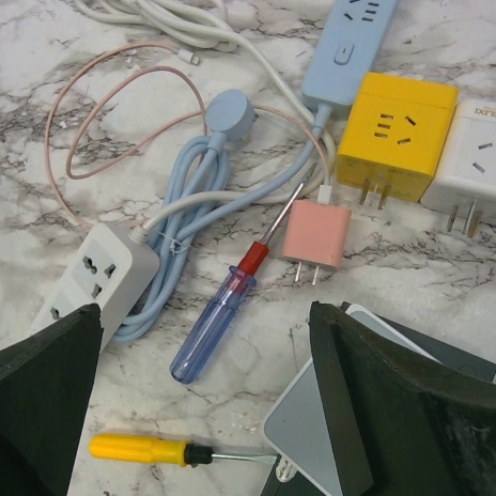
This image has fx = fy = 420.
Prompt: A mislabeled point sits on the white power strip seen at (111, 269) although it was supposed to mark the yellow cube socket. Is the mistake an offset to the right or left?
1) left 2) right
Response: 1

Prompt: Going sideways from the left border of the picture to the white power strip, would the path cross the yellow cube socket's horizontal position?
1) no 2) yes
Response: 1

